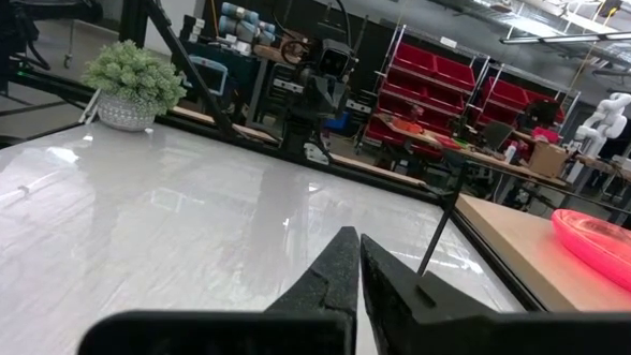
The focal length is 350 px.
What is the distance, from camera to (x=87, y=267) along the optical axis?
1.000 feet

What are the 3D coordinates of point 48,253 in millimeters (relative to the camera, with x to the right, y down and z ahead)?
(-233, 67, 306)

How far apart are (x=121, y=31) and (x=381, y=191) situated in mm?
606

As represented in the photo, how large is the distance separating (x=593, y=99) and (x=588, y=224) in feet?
17.30

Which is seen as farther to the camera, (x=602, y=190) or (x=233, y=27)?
(x=602, y=190)

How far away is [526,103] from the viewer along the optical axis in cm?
384.6

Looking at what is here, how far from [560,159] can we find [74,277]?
3.82 m

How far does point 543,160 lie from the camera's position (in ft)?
10.69

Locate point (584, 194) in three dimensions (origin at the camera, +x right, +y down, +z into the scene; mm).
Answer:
(2756, 176, 3508)

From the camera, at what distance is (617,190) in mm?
3514

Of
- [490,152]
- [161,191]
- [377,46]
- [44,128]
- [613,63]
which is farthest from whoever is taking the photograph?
[613,63]

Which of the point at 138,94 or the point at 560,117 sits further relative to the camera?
the point at 560,117

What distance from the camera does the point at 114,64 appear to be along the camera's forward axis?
1.845 feet

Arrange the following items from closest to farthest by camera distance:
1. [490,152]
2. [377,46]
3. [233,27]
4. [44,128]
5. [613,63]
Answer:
1. [44,128]
2. [233,27]
3. [490,152]
4. [377,46]
5. [613,63]

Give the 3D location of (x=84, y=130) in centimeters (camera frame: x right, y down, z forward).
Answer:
(-37.8, -7.7, 57.4)

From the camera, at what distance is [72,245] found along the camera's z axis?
324 millimetres

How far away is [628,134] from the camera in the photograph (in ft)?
11.45

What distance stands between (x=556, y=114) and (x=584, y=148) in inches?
28.20

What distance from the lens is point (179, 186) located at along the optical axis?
1.638ft

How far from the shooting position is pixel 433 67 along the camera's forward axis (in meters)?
3.65

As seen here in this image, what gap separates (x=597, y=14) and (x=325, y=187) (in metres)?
4.84

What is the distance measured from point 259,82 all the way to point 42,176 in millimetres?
2412

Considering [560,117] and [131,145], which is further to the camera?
[560,117]
